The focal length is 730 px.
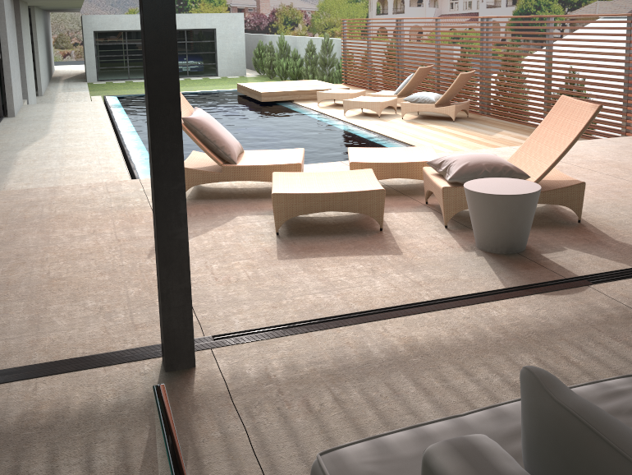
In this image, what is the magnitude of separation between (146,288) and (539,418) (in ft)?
10.6

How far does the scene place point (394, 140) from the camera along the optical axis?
10.4 metres

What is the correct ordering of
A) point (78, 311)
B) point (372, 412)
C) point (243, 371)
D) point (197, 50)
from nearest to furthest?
point (372, 412), point (243, 371), point (78, 311), point (197, 50)

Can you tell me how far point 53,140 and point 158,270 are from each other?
8.91 metres

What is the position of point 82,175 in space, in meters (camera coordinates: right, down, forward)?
(-2.72, -0.73, 8.52)

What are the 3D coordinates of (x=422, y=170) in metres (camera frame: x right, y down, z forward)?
(0.86, -0.54, 5.85)

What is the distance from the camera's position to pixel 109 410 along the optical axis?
9.27ft

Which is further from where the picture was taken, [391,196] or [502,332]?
[391,196]

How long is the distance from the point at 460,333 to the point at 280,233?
6.34ft

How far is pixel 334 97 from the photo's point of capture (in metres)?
14.3

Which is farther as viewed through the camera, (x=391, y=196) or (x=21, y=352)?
(x=391, y=196)

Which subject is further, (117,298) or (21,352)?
(117,298)

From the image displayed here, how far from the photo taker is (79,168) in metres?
8.90

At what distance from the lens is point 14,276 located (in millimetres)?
4331

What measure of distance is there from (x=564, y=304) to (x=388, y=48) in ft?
43.8

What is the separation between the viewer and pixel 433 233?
16.1ft

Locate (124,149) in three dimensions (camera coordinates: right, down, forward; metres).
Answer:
(-2.69, -1.24, 10.20)

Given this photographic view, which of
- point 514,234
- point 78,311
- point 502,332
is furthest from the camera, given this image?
point 514,234

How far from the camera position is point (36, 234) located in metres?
5.15

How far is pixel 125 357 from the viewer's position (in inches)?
127

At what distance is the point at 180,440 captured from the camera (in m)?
2.61

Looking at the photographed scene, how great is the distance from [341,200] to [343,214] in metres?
0.54

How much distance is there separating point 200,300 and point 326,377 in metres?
1.12
